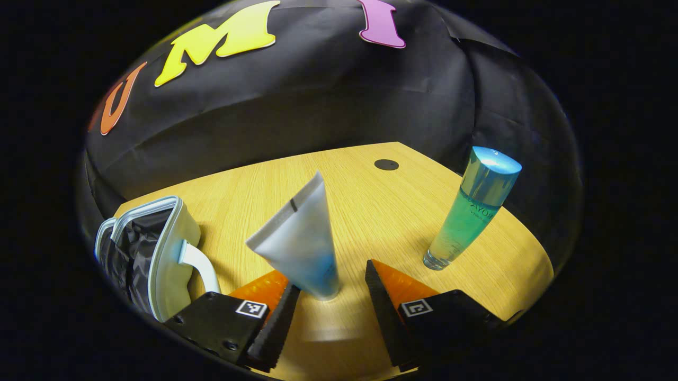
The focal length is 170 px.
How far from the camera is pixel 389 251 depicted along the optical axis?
173 millimetres

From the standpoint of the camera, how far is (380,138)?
444 millimetres

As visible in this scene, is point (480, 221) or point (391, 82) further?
point (391, 82)

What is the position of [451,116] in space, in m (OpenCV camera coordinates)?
(0.394, -0.299, 0.427)

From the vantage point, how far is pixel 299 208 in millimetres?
67

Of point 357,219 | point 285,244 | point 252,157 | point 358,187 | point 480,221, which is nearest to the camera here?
point 285,244

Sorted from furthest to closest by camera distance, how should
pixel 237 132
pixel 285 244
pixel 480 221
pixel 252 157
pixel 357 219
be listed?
pixel 252 157 → pixel 237 132 → pixel 357 219 → pixel 480 221 → pixel 285 244

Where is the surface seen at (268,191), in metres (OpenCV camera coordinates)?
(-0.121, -0.003, 0.278)

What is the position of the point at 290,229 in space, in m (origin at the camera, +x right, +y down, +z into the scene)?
(-0.019, 0.017, 0.064)

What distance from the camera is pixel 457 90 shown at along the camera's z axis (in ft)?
1.181

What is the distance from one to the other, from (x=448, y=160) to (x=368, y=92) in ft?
1.422

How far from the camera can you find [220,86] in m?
0.229

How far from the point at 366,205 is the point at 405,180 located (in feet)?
0.347

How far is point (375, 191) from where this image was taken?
0.265 meters

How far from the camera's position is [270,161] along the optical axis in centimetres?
38.3

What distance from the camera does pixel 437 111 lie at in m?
0.408

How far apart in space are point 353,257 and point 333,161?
9.83 inches

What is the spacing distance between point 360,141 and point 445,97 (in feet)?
1.158

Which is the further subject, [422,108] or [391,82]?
[422,108]

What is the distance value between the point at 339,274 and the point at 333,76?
0.425m

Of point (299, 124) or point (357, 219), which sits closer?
point (357, 219)

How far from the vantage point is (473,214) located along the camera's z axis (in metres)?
0.087
